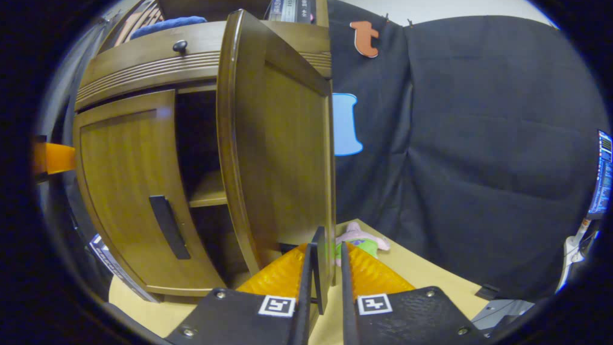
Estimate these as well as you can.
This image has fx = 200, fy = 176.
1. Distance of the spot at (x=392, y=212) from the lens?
108.0 cm
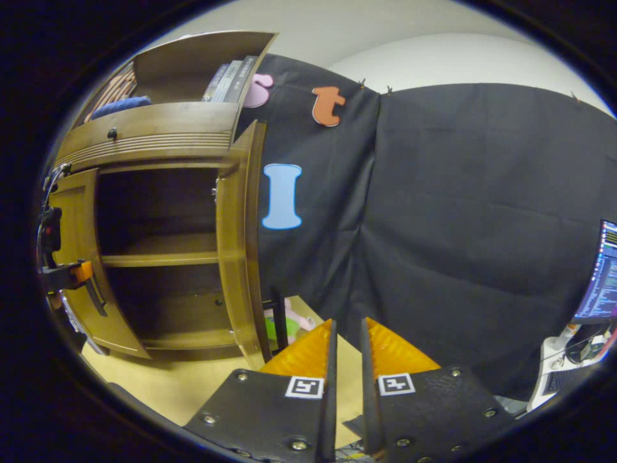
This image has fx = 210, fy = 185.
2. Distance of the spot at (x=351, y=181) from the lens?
100.0 cm
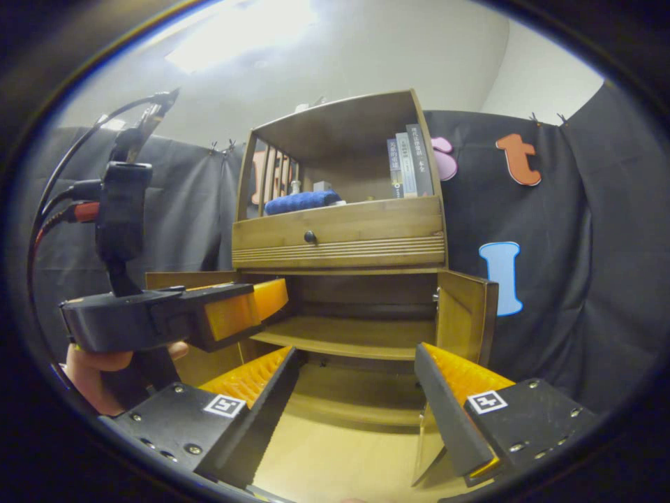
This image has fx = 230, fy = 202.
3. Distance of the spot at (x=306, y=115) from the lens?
61.2 cm
